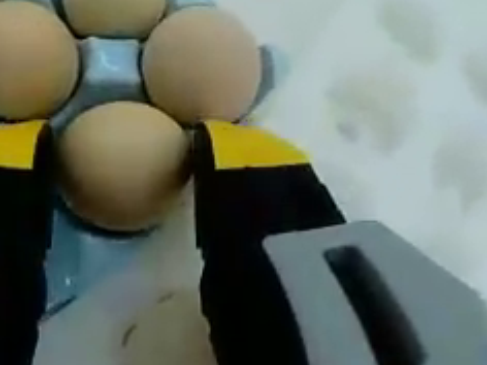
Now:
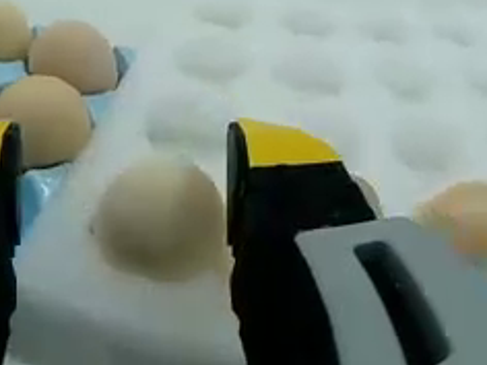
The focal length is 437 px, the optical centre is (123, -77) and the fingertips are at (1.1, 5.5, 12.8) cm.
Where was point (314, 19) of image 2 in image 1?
out of view
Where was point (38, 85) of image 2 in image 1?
[131, 117]
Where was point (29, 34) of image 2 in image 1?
[158, 9]
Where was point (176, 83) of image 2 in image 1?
[325, 133]
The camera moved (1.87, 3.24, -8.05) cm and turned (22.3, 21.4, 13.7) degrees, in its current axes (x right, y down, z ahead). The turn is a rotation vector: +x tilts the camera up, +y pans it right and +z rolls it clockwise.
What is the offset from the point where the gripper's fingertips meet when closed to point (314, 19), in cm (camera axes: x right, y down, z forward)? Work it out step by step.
Same point in image 1: out of view, so can't triangulate
Depth by eye ≈ 24.2 cm
Right of the camera ≈ 11.6 cm
Down from the camera ≈ 5.8 cm
From the fingertips = (right, down, depth) - fingertips = (11.6, 5.8, 24.2) - (1.1, 5.5, 12.8) = (10.5, 0.3, 11.4) cm
Would closing now pinch that exact spot? no
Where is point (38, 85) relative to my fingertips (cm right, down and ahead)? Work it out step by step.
Same point in image 1: (131, 117)
Lens distortion: significant, but it mostly cancels in the depth
Without the rotation = (131, 117) rotated by (-22.3, -21.4, -13.7) degrees = (27, 411)
Shift in y = 411 - 85 = 326 px
Pixels from centre = 411 - (-77) = 488 px
Depth = (focal length * move down - pixels from centre * move ahead) / shift = (437 * 3.24 - 488 * (-8.05)) / 326 = (1415.88 - (-3928.4)) / 326 = 5344.28 / 326 = 16.4 cm
Right of the camera ≈ -3.4 cm
Down from the camera ≈ 6.5 cm
From the fingertips = (right, down, depth) - fingertips = (-3.4, 6.5, 16.4) - (1.1, 5.5, 12.8) = (-4.5, 1.0, 3.6) cm
Would closing now pinch that exact spot? no
